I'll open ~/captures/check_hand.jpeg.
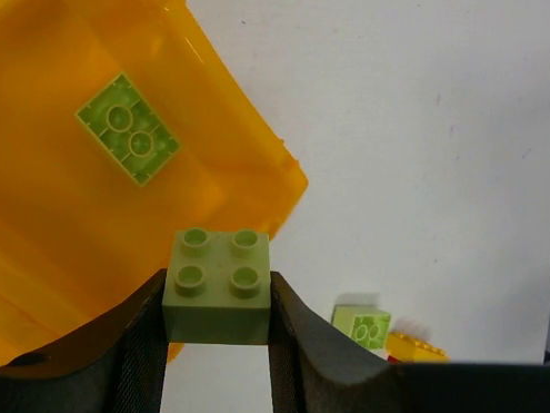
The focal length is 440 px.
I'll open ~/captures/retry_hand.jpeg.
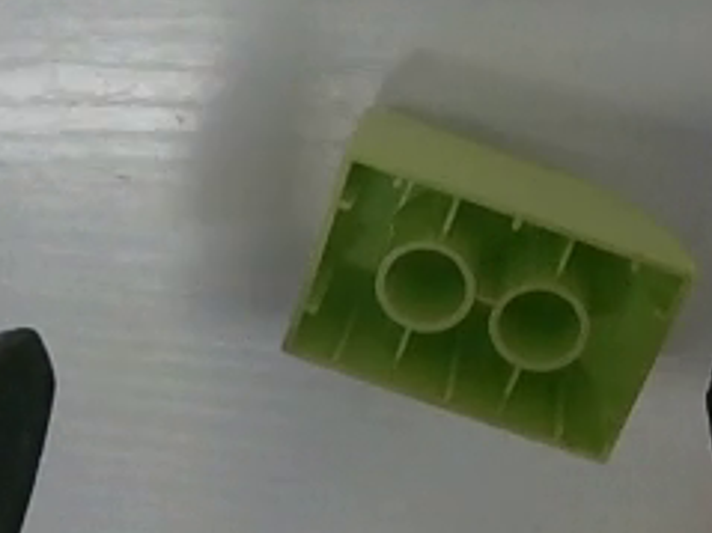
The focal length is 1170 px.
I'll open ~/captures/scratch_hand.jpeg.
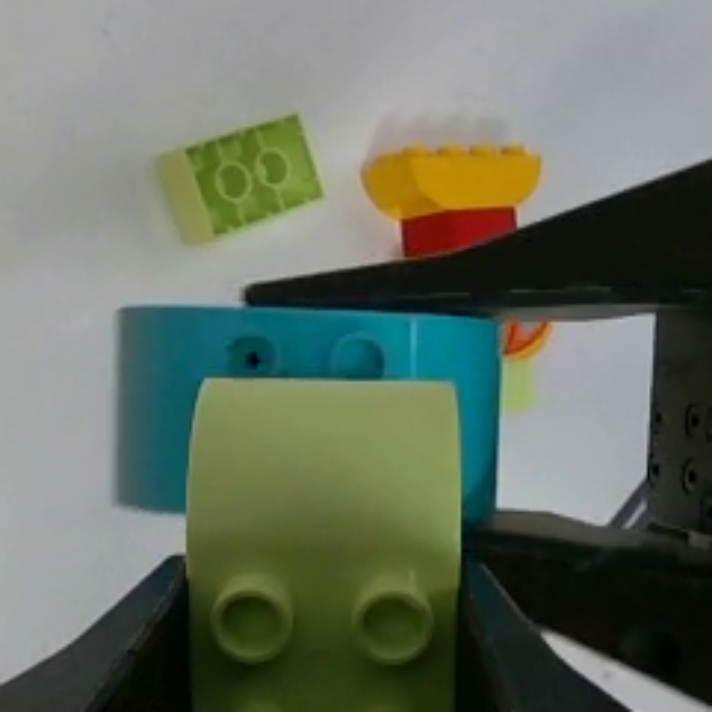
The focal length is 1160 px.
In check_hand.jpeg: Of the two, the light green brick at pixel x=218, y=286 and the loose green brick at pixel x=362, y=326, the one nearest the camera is the light green brick.
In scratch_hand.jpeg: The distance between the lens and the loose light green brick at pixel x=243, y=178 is 15.1 inches.
